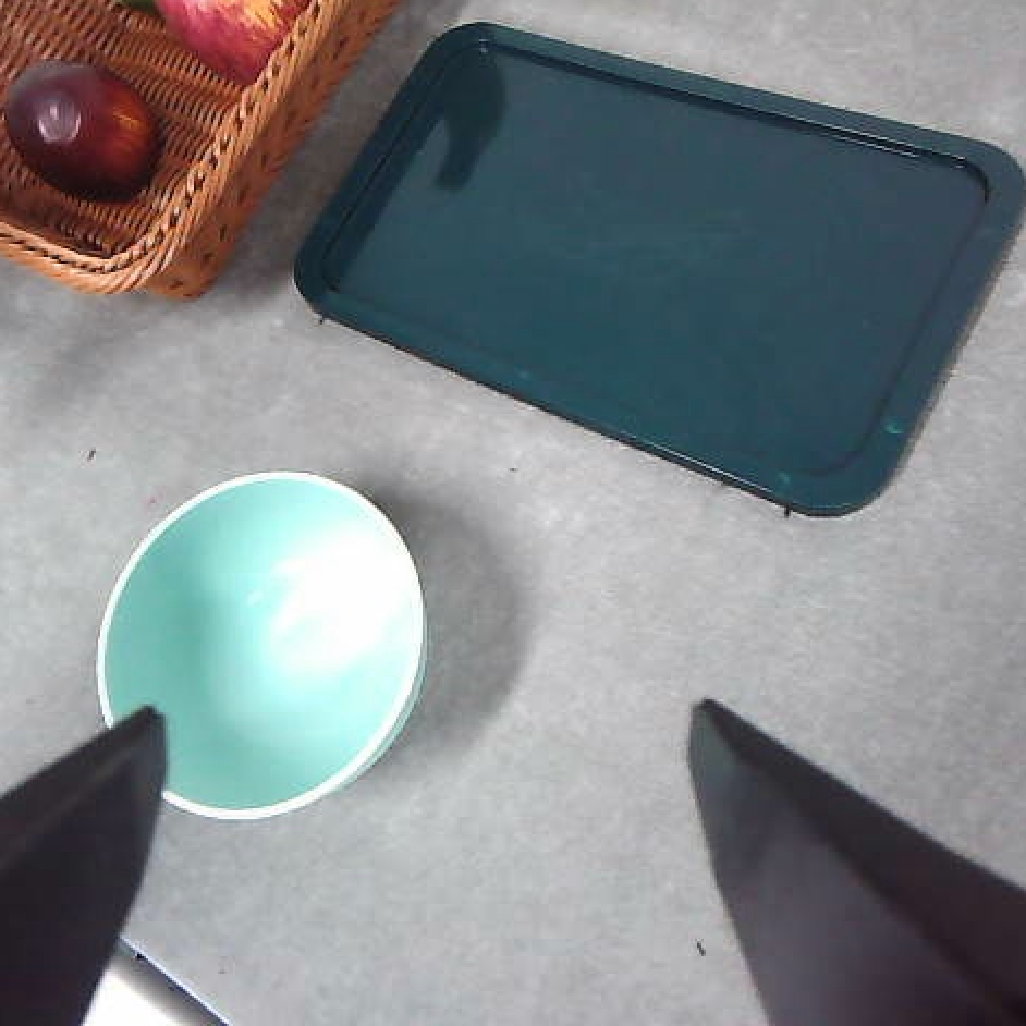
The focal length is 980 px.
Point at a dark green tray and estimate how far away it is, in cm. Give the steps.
Pixel: (661, 251)
Edge pixels: (381, 118), (957, 356)
Size in pixels = sqrt((957 - 381)^2 + (356 - 118)^2) = 623 px
Actual size: about 27.1 cm
Distance = focal length * actual size / size in pixels = 980 * 27.1 / 623 = 42.6 cm
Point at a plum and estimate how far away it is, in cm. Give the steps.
Pixel: (86, 129)
Edge pixels: (59, 191), (104, 68)
Size in pixels = sqrt((104 - 59)^2 + (191 - 68)^2) = 131 px
Actual size: about 6.1 cm
Distance = focal length * actual size / size in pixels = 980 * 6.1 / 131 = 45.6 cm
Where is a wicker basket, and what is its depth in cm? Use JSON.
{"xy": [181, 210], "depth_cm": 40.5}
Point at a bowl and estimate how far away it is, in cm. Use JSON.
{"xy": [262, 641], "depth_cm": 39.1}
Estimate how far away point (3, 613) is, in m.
0.434
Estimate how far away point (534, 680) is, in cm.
35.9
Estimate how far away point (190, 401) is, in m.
0.447
